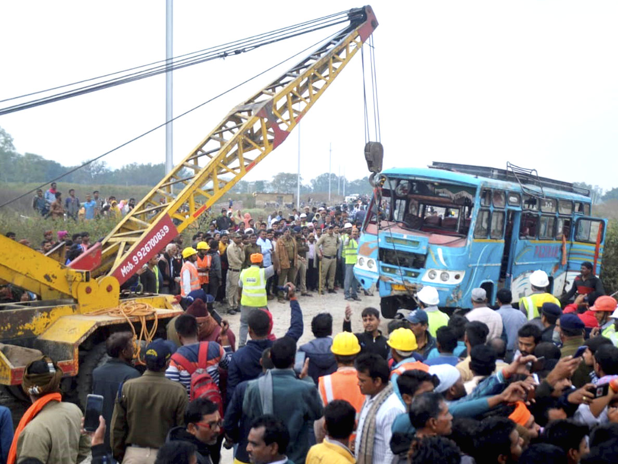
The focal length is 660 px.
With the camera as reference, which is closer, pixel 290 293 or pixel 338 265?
pixel 290 293

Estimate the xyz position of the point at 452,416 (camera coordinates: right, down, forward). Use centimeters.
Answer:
(83, 107, 384)

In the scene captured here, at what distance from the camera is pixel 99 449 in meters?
3.86

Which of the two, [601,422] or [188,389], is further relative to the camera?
[188,389]

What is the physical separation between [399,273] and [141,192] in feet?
115

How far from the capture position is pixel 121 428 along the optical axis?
4718mm

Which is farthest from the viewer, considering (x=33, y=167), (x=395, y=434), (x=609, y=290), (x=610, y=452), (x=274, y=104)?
(x=33, y=167)

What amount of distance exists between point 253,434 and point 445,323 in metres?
4.19

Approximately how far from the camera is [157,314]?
8725 mm

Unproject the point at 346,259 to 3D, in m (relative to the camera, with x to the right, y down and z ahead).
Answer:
(0.96, 0.71, 17.11)

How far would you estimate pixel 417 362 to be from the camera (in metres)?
4.98

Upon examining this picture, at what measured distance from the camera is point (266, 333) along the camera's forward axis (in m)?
5.31

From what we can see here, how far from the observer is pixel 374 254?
13.1 metres

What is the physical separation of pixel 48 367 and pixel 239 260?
10329 millimetres

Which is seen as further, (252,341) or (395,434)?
(252,341)

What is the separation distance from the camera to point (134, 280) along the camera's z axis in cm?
1082

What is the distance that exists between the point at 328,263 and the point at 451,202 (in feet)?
18.8

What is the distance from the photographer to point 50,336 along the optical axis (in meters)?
7.85

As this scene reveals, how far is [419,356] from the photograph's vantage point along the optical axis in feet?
17.9

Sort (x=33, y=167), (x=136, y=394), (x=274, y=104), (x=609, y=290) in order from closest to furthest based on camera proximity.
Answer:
(x=136, y=394), (x=274, y=104), (x=609, y=290), (x=33, y=167)

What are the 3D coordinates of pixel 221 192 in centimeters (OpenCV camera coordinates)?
(-145, -65, 1104)

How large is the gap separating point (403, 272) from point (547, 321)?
5449 mm

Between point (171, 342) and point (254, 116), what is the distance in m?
6.16
